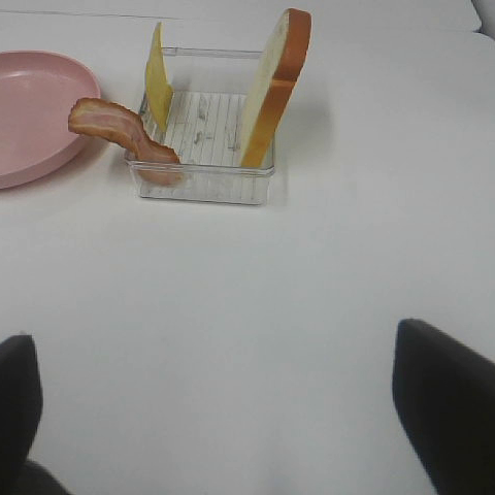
The lateral shift required before the jaws line up with the orange crust located at [298, 35] is 77 millimetres right.
The lateral shift required before the jaws line up with the bread slice located at [283, 57] is 65 millimetres right.
The distance from the camera to the orange crust located at [298, 35] is 406 millimetres.
Along the camera's viewing axis, the bread slice located at [283, 57] is 407 millimetres out.
